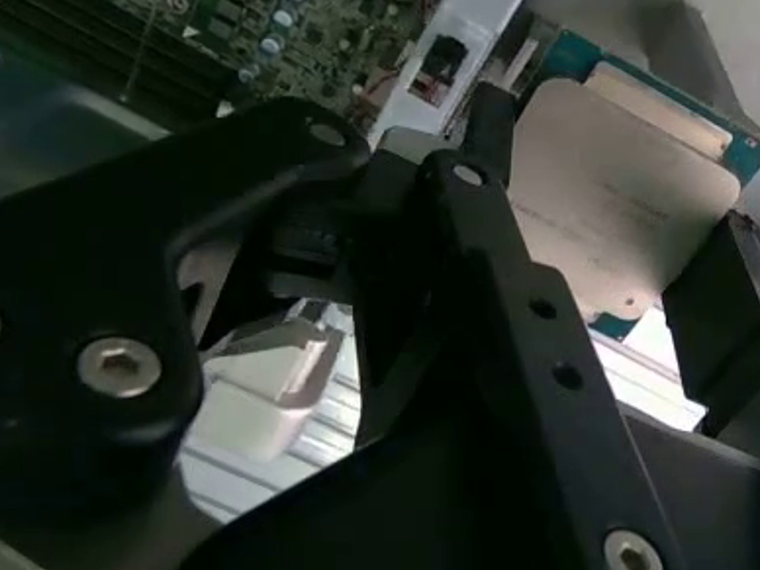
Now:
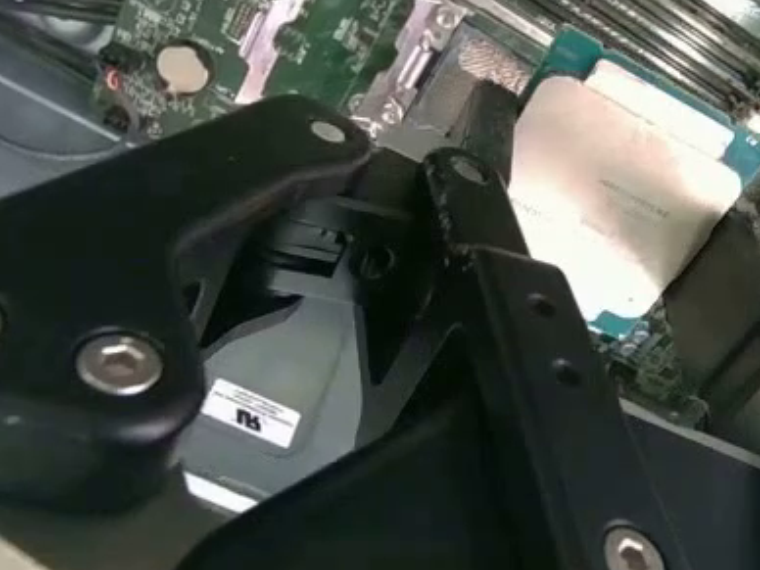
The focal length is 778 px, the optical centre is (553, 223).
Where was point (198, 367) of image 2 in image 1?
on the gripper
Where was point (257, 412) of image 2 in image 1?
out of view
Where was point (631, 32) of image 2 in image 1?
out of view
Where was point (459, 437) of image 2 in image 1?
on the gripper
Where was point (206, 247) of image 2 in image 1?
on the gripper
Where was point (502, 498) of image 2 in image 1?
on the gripper
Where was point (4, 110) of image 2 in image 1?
out of view
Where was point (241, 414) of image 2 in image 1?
out of view
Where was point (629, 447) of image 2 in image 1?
on the gripper
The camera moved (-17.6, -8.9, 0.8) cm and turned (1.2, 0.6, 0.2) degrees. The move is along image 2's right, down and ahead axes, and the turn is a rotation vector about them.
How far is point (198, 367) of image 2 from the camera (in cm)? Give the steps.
Same point in image 1: it moves with the camera, so can't triangulate
Depth by eye ≈ 6.5 cm
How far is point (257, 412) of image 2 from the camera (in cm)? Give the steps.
Same point in image 1: out of view, so can't triangulate
Depth by eye ≈ 25.6 cm
